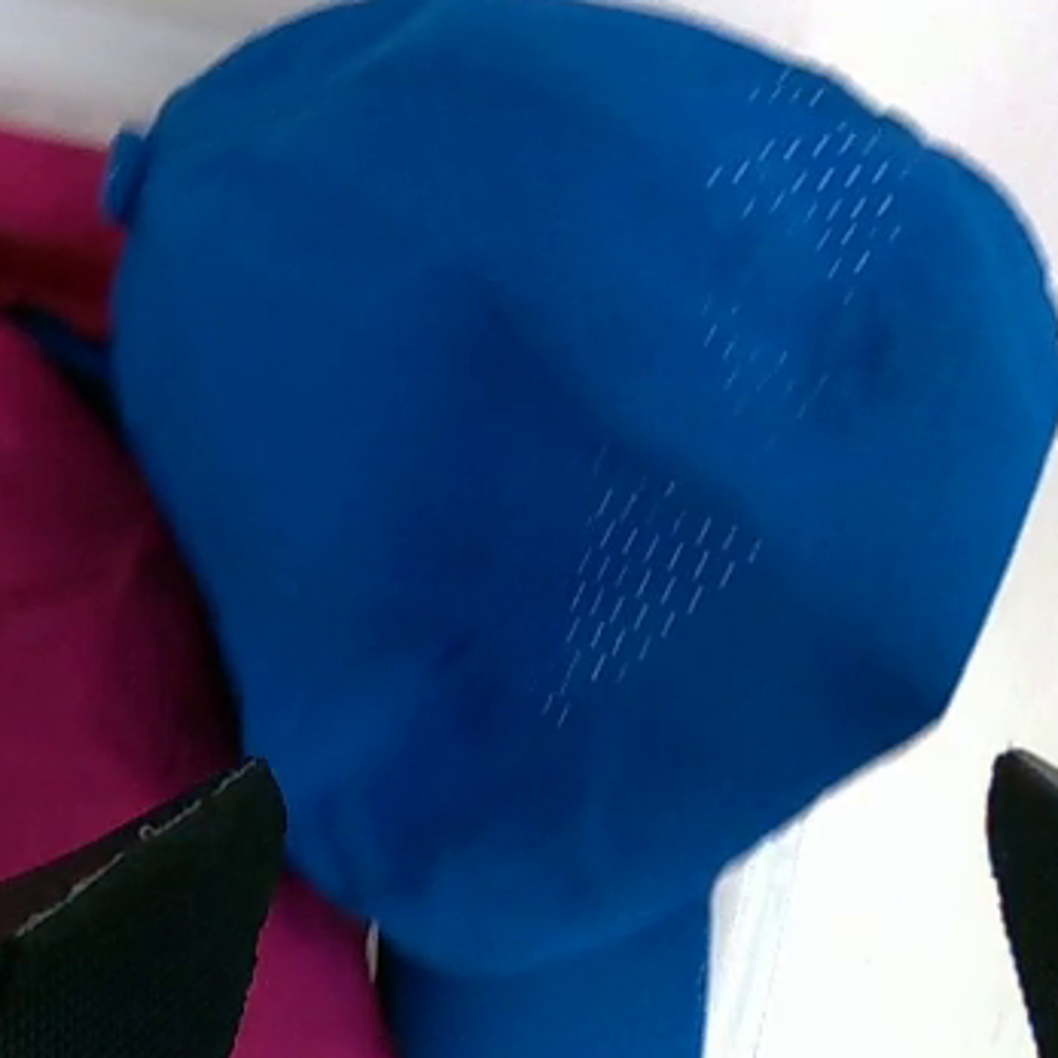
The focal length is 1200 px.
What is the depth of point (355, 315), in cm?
15.3
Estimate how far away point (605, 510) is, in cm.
15.5
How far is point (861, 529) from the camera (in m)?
0.15
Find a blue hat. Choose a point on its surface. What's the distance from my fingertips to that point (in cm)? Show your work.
Where the fingertips would meet: pixel (629, 773), depth: about 14.9 cm
Blue hat: pixel (589, 391), depth: about 14.9 cm
Forward = object depth - fingertip depth = 14.9 - 14.9 = 0.0 cm
Right of the fingertips: about -0.5 cm
Down from the fingertips: about -4.8 cm
Total distance = sqrt(forward^2 + right^2 + down^2) = sqrt(0.0^2 + (-0.5)^2 + (-4.8)^2) = 4.8 cm
